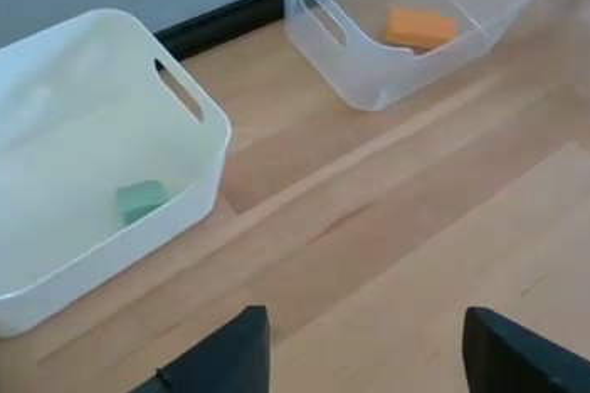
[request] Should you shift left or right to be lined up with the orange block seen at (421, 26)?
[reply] right
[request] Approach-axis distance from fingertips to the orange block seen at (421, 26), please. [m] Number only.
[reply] 0.428
